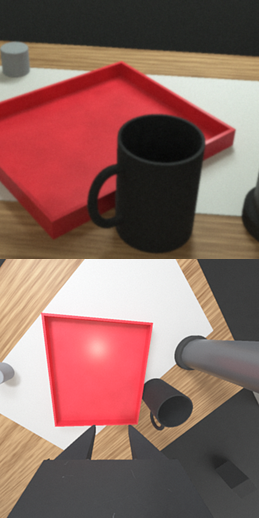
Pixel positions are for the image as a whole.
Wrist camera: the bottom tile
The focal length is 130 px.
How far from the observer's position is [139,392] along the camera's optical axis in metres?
0.374

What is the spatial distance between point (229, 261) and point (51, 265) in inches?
52.26

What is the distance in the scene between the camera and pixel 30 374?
299mm

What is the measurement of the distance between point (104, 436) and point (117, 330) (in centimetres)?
32.0

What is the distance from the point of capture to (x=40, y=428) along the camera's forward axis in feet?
1.173

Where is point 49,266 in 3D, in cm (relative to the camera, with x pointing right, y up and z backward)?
(-15.8, 23.9, -24.1)

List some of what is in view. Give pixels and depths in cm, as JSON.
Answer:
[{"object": "mug", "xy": [170, 408], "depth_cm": 36.8}, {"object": "tray", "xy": [95, 368], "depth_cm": 33.1}]

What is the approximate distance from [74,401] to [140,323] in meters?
0.258

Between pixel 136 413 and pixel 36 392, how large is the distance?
0.927ft

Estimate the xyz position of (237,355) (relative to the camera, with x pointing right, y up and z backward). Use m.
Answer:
(0.162, 0.049, -0.221)

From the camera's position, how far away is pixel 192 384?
42.4 cm

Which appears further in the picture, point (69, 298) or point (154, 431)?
point (154, 431)

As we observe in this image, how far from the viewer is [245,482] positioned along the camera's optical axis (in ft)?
5.677

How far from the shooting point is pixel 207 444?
1730mm

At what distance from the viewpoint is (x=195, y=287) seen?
324 mm

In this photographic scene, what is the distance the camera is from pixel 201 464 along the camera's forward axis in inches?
73.32
